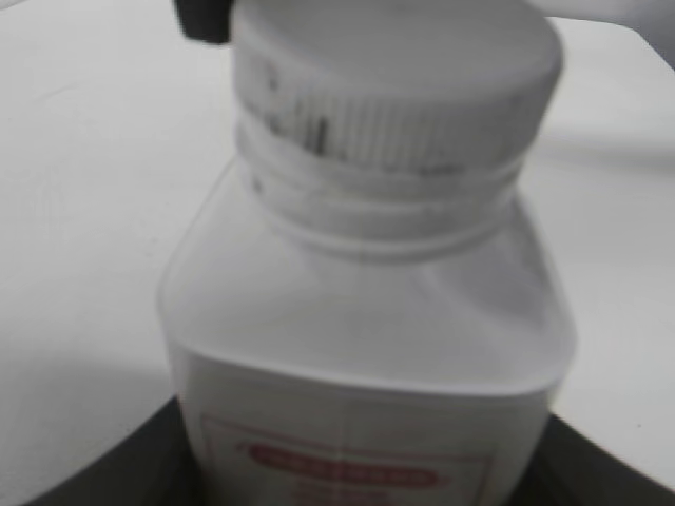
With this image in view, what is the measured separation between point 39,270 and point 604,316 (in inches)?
8.13

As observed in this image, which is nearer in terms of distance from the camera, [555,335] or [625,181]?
[555,335]

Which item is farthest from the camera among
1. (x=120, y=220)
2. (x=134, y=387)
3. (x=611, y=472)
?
(x=120, y=220)

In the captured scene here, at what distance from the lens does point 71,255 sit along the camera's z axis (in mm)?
192

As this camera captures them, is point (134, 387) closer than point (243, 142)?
Yes

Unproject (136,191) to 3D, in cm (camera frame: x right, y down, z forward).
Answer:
(-8.8, -1.9, 22.8)

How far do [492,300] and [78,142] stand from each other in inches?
8.24

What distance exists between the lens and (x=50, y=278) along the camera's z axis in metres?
0.18

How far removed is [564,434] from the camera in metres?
0.08

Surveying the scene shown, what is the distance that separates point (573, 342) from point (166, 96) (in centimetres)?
25.3

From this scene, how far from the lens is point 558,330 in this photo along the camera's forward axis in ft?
0.64

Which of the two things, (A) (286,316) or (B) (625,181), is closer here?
(A) (286,316)

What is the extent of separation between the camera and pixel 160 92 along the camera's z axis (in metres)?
0.31

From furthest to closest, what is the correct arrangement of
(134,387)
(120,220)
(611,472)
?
(120,220)
(134,387)
(611,472)

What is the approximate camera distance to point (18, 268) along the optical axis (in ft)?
0.61

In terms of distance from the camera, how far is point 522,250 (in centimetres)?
23.6

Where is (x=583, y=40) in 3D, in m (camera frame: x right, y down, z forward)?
(0.221, -0.175, 0.469)

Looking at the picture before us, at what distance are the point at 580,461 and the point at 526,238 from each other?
0.18 meters

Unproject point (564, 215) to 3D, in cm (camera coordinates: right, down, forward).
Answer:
(10.8, -1.0, 24.9)

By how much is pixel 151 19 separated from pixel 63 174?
236mm

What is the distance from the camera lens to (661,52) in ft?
1.80

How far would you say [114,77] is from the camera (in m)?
0.33

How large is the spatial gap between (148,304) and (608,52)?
43.8 centimetres
